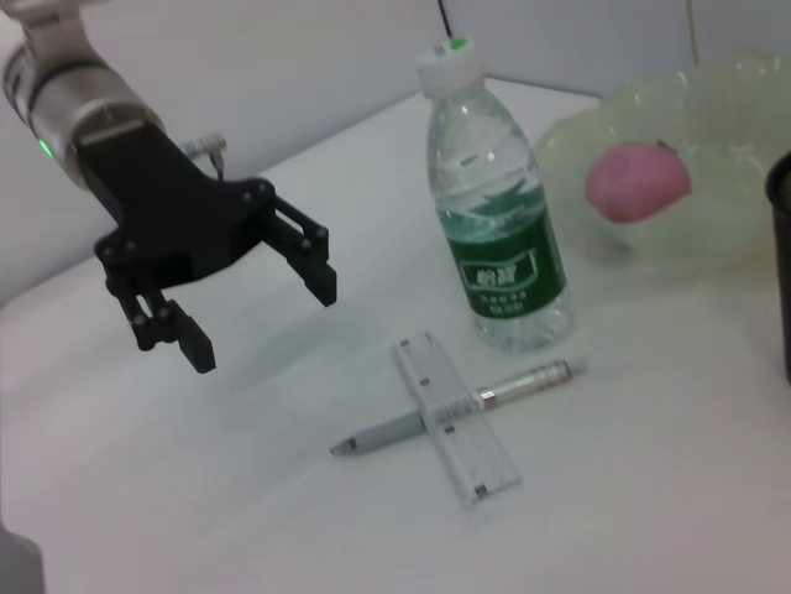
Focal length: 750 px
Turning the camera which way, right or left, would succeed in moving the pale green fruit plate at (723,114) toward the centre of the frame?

right

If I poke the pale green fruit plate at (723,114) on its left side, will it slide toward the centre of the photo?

no

